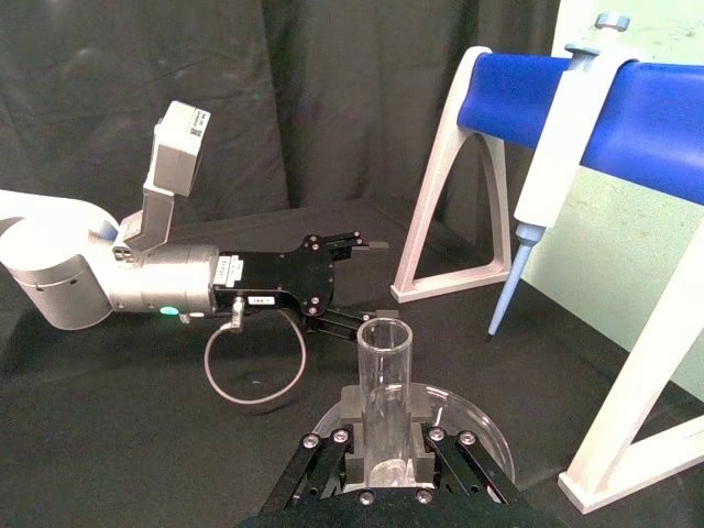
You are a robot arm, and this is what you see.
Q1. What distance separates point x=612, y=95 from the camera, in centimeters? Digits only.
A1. 28.3

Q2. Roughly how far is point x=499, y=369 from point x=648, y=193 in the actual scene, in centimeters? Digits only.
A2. 46.6

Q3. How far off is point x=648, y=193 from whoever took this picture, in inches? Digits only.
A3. 26.8

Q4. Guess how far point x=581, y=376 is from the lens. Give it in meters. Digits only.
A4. 0.413

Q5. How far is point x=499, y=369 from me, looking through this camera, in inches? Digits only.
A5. 16.7

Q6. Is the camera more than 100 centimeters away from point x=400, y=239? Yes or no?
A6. no

